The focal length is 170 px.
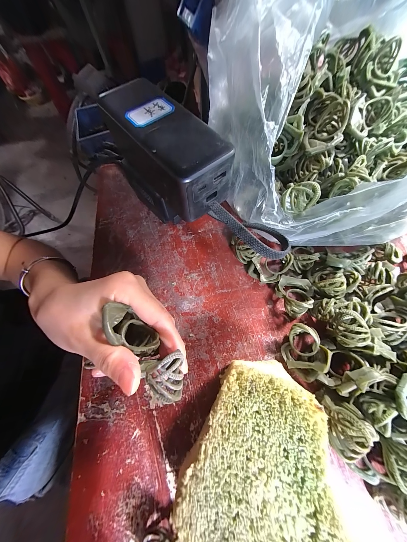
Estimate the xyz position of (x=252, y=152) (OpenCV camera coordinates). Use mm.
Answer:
(37, -90, 132)

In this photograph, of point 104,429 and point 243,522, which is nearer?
point 243,522

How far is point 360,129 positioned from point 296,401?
23.9 centimetres

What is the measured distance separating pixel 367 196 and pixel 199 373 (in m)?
0.190

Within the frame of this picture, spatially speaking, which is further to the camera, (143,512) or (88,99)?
(88,99)

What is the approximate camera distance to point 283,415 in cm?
11.4

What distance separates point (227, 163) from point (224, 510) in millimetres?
216

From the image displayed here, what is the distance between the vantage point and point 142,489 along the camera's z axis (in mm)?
133

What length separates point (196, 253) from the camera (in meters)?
0.205

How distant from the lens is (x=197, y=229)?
0.714 ft

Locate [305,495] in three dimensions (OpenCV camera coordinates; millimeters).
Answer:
(58, 128, 99)

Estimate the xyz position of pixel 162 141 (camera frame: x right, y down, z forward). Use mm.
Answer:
(-30, -95, 128)

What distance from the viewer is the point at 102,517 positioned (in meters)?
0.128

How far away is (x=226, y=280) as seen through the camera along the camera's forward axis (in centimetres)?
19.2

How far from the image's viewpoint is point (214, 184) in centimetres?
13.8

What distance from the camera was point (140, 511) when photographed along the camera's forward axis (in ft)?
0.422

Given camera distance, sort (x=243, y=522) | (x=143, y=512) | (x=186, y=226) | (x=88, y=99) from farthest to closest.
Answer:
(x=88, y=99), (x=186, y=226), (x=143, y=512), (x=243, y=522)

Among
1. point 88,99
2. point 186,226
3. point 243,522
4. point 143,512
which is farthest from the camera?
point 88,99

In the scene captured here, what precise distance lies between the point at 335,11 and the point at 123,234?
312 mm

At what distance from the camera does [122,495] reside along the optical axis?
0.132 metres

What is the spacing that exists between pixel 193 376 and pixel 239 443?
0.061m

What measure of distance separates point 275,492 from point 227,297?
5.20 inches

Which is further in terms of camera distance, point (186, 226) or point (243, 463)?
point (186, 226)
